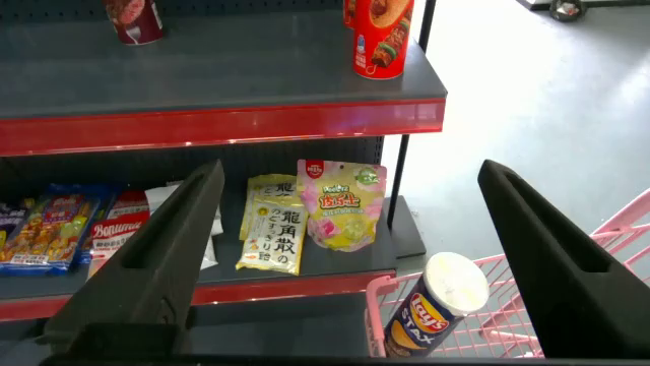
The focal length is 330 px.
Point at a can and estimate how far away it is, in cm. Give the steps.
Location: (448, 295)
Opposite edges: (408, 295), (455, 325)
Size in the image = √((455 - 408)² + (325 - 295)²) = 56 px
Actual size ≈ 6.2 cm
Distance from the camera = focal length · actual size / size in the image = 330 · 6.2 / 56 = 36.5 cm
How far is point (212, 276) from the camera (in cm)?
69.3
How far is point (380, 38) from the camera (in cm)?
36.1
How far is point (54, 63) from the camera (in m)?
0.465
